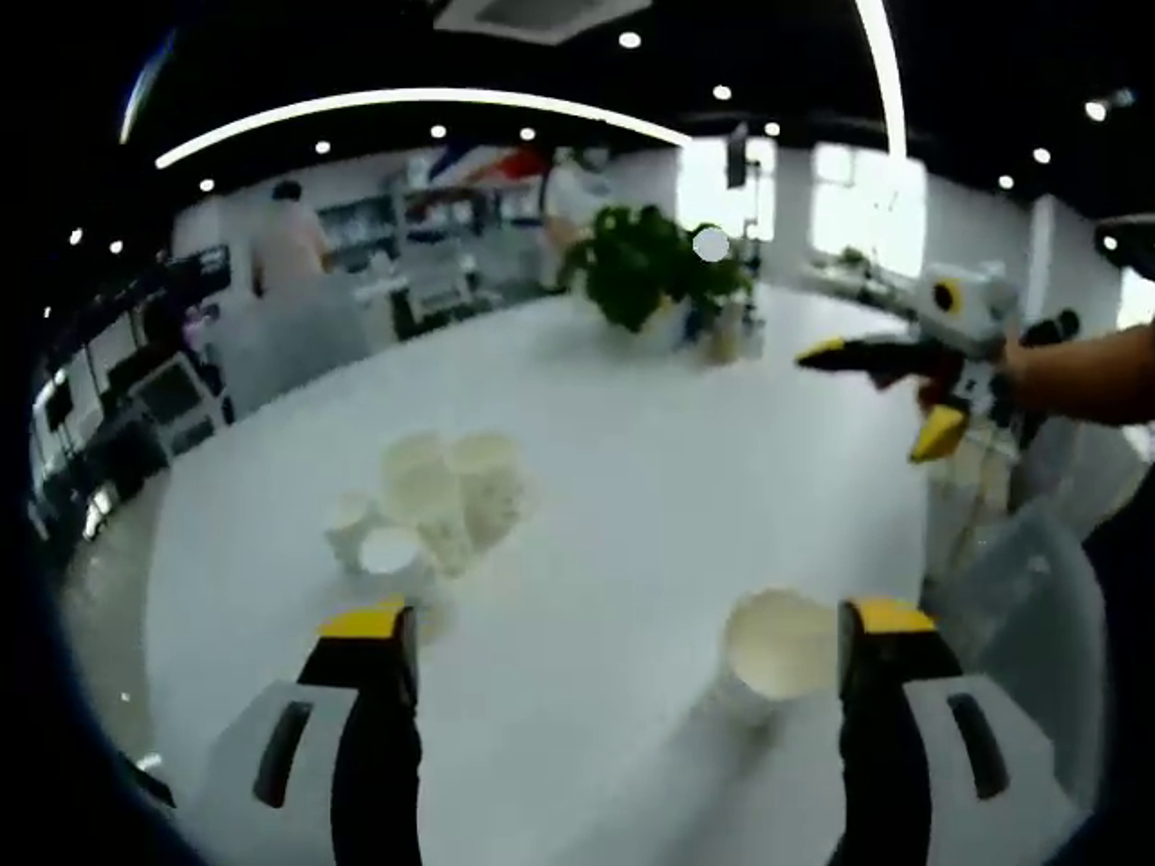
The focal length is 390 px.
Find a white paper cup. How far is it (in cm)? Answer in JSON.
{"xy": [482, 459], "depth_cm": 32.8}
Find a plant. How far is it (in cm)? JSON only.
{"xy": [639, 260], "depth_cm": 61.2}
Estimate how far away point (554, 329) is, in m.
0.953
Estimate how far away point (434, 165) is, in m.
3.713
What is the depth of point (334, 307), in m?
0.784
